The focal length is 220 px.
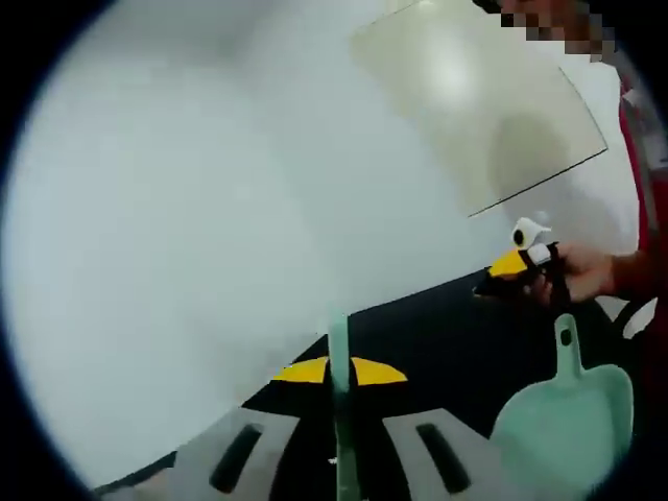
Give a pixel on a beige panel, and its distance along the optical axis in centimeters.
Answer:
[471,94], 40.4 centimeters

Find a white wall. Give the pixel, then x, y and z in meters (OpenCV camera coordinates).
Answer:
[188,208], at (-0.424, -0.134, 0.496)

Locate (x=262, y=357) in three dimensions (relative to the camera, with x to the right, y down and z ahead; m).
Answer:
(-0.216, 0.277, 0.533)

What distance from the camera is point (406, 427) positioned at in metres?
0.048

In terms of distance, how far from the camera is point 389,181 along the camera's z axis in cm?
62.7

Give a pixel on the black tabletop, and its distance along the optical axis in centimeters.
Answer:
(449, 333), 35.0 centimeters

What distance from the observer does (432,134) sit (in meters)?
0.512

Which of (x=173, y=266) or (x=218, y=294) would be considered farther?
(x=218, y=294)

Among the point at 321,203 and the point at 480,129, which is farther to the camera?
the point at 321,203

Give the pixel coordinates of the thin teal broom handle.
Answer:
(338, 330)

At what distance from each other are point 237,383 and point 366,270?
543 mm

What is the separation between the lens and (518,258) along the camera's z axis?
191mm

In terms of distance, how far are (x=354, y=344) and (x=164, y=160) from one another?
0.759m

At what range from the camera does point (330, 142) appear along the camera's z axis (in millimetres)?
688

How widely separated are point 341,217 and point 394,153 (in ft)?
0.919

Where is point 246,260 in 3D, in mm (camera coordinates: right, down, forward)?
(-275, 11, 603)

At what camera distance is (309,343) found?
2.198 ft

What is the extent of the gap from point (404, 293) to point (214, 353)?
59.4 cm

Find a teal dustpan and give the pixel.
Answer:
(569, 423)

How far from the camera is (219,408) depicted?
381 mm

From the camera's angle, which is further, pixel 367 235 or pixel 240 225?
pixel 367 235

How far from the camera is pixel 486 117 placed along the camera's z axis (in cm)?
41.0
